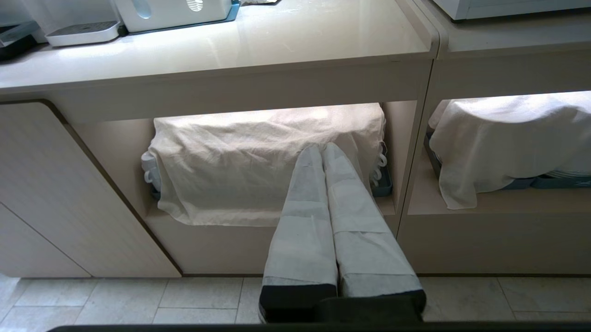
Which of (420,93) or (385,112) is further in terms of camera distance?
(385,112)

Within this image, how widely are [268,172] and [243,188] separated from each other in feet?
0.34

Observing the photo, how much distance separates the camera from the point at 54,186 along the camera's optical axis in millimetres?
892

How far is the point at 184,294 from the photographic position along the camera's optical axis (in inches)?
48.67

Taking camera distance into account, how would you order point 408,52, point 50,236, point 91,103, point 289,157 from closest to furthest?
point 408,52 < point 91,103 < point 289,157 < point 50,236

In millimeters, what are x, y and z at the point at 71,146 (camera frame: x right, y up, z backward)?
(-569, 61, -763)

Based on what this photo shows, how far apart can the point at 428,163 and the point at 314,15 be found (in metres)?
0.61

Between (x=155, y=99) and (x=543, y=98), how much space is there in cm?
98.9

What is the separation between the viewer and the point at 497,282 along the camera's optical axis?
1128mm

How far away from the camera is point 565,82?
57.9 centimetres

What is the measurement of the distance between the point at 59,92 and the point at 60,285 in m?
1.10

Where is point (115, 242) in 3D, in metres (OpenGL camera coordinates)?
(-0.659, -0.266, -1.099)

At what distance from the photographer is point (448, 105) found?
863mm

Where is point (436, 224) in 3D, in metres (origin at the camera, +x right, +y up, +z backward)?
(0.436, -0.170, -0.931)

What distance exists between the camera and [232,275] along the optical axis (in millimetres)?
1244

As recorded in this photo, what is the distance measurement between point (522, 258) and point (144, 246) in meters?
1.34

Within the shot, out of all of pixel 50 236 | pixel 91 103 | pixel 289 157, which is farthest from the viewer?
pixel 50 236

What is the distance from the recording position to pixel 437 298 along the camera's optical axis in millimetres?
1117

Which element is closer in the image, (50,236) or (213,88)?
(213,88)

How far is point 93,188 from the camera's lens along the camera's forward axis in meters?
0.88

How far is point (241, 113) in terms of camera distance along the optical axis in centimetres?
98.5

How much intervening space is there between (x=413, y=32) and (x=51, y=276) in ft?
5.68

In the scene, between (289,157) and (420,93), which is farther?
(289,157)
